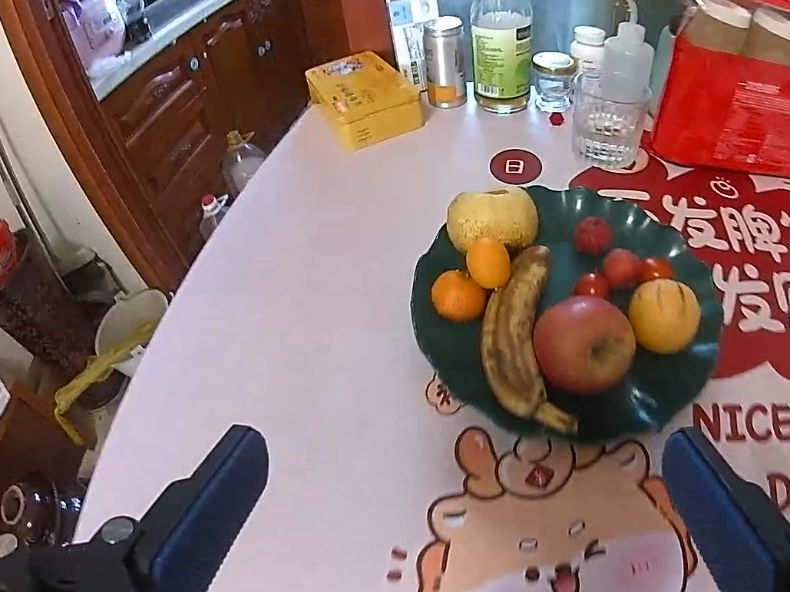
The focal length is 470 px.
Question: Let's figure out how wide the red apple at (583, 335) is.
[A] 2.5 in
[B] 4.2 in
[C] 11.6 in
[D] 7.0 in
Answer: [A] 2.5 in

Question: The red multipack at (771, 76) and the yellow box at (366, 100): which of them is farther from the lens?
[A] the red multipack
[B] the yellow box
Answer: [B] the yellow box

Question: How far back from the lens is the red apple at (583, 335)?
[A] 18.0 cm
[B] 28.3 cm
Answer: [B] 28.3 cm

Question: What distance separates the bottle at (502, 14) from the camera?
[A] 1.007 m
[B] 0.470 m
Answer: [B] 0.470 m

